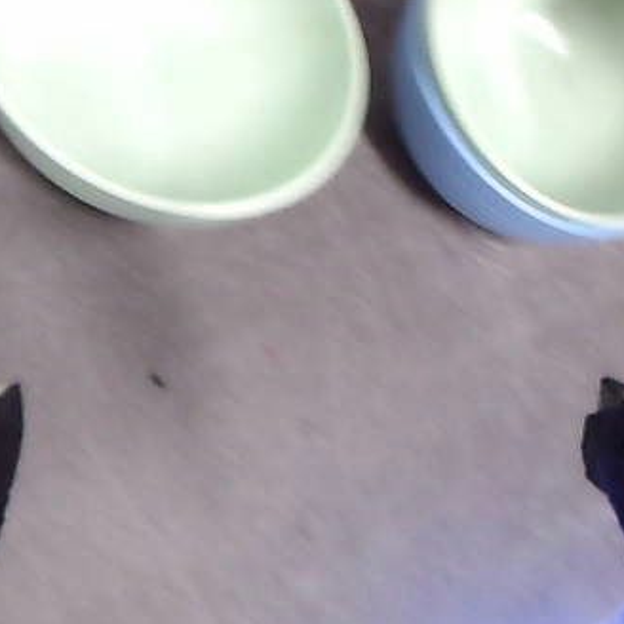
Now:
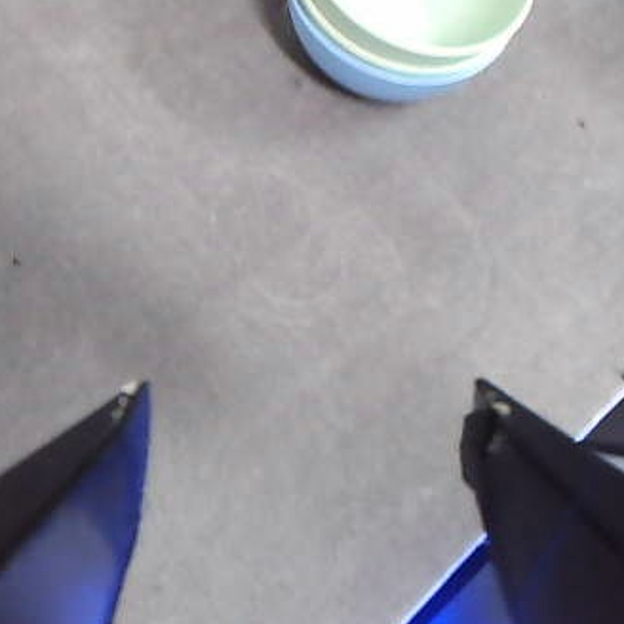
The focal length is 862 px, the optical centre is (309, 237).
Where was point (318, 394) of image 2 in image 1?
[507, 357]
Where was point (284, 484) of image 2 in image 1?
[457, 447]
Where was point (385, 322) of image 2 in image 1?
[586, 302]
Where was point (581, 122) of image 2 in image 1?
out of view
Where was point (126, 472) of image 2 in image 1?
on the gripper
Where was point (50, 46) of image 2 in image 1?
out of view
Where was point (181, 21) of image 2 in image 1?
out of view
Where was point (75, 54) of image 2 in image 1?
out of view
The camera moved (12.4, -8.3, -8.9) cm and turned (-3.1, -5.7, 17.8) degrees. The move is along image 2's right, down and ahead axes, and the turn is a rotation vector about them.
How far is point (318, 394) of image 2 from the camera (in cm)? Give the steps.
In image 1: (507, 357)
Lens distortion: small
With the camera's turn undone = (507, 357) rotated by (3.1, 5.7, -17.8) degrees = (618, 232)
Shift in x = 618 - 318 = 300 px
Pixels from centre = 618 - 309 = 309 px
Depth = (focal length * move right - pixels from centre * move ahead) / shift = (862 * 12.4 - 309 * (-8.9)) / 300 = (10688.8 - (-2750.1)) / 300 = 13438.9 / 300 = 44.8 cm
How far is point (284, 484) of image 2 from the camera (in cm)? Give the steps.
In image 1: (457, 447)
Lens distortion: small
With the camera's turn undone = (457, 447) rotated by (3.1, 5.7, -17.8) degrees = (595, 334)
Shift in x = 595 - 284 = 311 px
Pixels from centre = 595 - 309 = 286 px
Depth = (focal length * move right - pixels from centre * move ahead) / shift = (862 * 12.4 - 286 * (-8.9)) / 311 = (10688.8 - (-2545.4)) / 311 = 13234.2 / 311 = 42.6 cm
